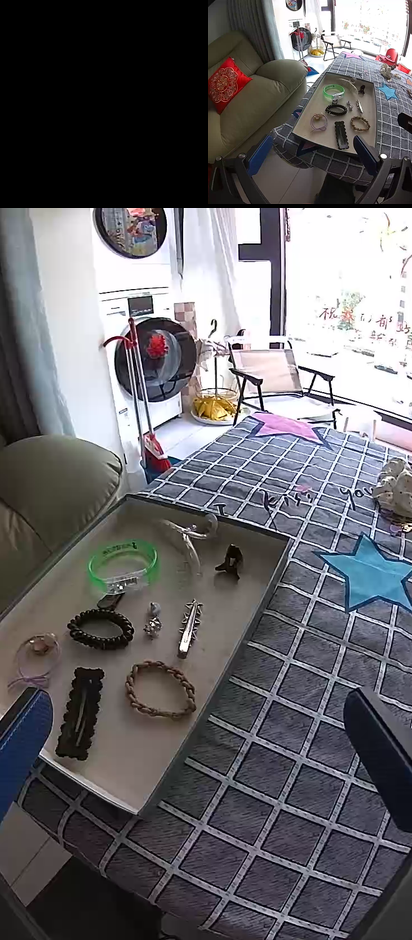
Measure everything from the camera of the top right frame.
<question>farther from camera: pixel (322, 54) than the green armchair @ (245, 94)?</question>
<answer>Yes</answer>
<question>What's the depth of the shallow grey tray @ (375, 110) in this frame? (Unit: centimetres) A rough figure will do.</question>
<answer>25</answer>
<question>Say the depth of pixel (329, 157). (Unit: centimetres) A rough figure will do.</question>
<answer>20</answer>
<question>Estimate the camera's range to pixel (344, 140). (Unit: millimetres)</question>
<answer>221</answer>
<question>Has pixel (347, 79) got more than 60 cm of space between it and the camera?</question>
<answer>No</answer>
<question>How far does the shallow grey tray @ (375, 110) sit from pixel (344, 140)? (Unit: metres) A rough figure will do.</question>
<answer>0.14</answer>
